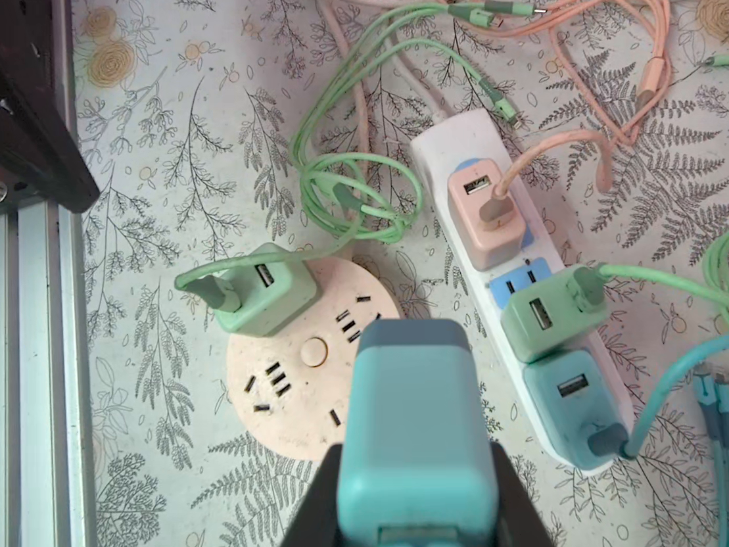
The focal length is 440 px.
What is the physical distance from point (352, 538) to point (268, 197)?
25.4cm

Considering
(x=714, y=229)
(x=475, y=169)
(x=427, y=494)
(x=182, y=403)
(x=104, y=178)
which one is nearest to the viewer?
(x=427, y=494)

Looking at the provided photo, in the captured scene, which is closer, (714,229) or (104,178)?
(714,229)

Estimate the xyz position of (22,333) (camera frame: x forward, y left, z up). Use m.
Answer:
(0.326, 0.221, -0.034)

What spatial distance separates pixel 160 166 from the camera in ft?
1.07

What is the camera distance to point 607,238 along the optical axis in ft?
0.83

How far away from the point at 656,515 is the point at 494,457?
0.679 feet

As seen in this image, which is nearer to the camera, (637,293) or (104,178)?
(637,293)

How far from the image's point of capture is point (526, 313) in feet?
0.61

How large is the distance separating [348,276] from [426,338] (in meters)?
0.16

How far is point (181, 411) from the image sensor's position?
0.29 m

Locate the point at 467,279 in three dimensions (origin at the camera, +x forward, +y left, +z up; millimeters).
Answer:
(246, -59, -2)

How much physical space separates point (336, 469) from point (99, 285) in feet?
0.95

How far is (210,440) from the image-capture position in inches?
11.32

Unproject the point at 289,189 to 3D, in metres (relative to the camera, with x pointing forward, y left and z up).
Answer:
(0.303, 0.049, 0.055)

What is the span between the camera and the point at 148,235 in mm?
320

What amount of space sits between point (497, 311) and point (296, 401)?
0.12 metres

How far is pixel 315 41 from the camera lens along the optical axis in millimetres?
319

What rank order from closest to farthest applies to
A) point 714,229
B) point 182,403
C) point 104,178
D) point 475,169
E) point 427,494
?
point 427,494, point 475,169, point 714,229, point 182,403, point 104,178

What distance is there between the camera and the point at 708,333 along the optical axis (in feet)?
0.77

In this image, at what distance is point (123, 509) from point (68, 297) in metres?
0.13

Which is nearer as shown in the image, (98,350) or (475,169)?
(475,169)

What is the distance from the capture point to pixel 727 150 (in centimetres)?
24.4
